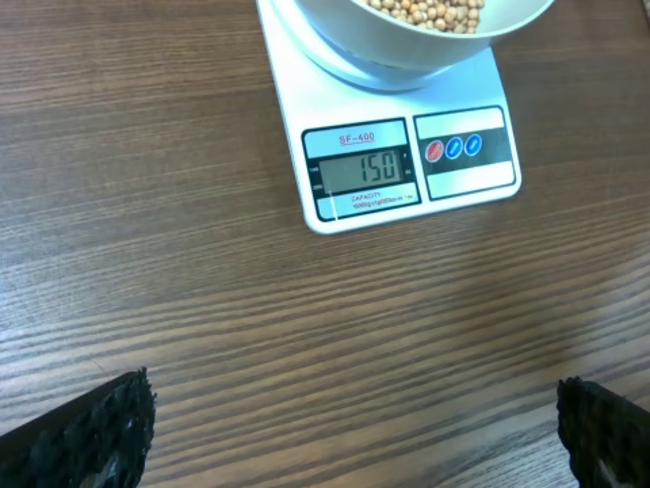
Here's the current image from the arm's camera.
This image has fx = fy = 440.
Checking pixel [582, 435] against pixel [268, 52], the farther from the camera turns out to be pixel [268, 52].
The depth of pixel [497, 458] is 26.9 centimetres.
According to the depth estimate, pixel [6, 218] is 24.6 centimetres from the camera.
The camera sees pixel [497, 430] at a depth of 27.2 centimetres.
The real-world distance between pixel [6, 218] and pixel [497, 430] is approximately 30.9 centimetres.
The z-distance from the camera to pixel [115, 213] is 25.6 centimetres.
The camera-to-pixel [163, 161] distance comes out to 26.5 centimetres.
